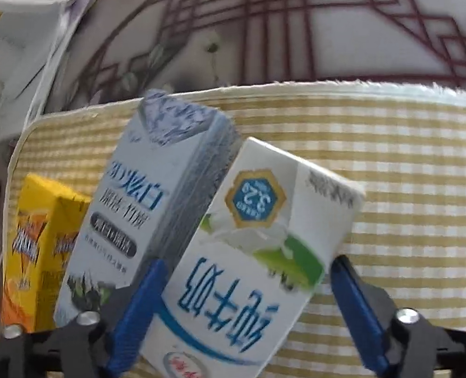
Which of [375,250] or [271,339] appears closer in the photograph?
[271,339]

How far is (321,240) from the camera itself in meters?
0.093

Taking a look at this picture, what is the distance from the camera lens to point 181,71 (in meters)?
0.188

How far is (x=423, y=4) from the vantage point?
13.3 centimetres

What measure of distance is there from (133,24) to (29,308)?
0.256 m

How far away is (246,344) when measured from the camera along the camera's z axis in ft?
0.310

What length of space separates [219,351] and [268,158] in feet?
0.253

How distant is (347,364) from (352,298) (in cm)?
5.8

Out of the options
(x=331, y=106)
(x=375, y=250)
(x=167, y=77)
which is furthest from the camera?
(x=167, y=77)

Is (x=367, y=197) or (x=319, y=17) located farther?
(x=319, y=17)

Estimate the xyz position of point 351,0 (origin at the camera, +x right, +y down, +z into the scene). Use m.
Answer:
(0.080, -0.130, 0.153)

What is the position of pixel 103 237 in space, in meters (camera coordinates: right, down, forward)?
(-0.065, 0.024, 0.131)

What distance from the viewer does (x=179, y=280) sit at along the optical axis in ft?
0.362

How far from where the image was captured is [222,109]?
0.165 m

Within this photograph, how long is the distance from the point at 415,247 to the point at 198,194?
0.102 meters

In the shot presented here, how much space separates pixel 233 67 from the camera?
6.78 inches

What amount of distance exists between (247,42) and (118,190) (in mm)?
125

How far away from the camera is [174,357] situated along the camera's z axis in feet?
0.342

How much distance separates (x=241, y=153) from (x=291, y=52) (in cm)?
9.1

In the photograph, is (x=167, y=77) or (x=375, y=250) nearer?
(x=375, y=250)

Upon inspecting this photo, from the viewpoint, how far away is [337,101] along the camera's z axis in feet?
0.460

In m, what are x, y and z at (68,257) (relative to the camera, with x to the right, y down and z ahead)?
(-0.114, 0.047, 0.171)

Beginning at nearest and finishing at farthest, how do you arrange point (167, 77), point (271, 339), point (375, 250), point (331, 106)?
1. point (271, 339)
2. point (375, 250)
3. point (331, 106)
4. point (167, 77)
